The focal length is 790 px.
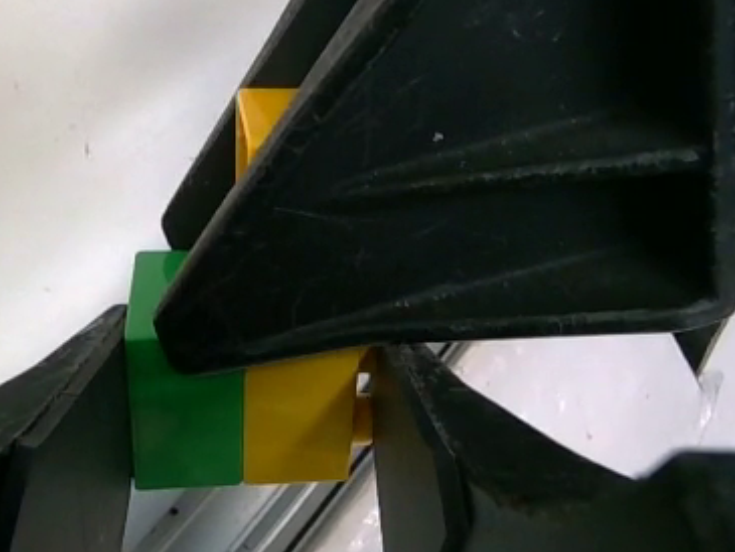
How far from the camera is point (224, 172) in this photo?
5.72 inches

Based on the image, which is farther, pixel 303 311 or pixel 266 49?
pixel 266 49

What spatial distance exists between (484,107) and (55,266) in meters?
0.226

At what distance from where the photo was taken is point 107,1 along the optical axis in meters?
0.320

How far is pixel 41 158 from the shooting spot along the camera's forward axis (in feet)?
0.953

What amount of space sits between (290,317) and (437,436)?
0.112 ft

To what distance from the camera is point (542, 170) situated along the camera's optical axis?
10.3 cm

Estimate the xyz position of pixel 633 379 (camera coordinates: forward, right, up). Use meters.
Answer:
(0.440, 0.141, -0.055)

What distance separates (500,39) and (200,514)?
25.3cm

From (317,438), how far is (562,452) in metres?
0.061

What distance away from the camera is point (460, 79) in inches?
3.92

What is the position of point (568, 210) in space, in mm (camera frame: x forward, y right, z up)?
(111, 27, 9)

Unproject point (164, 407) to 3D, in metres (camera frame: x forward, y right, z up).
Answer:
(0.130, -0.034, -0.022)

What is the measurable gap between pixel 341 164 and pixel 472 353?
29.0 cm

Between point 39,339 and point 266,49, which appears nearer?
point 266,49

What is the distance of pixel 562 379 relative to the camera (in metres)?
0.410

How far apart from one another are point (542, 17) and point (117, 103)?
0.251m

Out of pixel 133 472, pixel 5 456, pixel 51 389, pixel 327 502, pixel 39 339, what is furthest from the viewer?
pixel 327 502

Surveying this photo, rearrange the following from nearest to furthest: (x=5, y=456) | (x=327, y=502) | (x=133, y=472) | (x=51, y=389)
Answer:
1. (x=5, y=456)
2. (x=51, y=389)
3. (x=133, y=472)
4. (x=327, y=502)

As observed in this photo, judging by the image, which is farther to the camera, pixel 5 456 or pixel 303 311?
pixel 303 311

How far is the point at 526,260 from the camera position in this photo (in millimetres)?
115

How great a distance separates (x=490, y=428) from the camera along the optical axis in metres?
0.093

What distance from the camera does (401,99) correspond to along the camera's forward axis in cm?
10.0
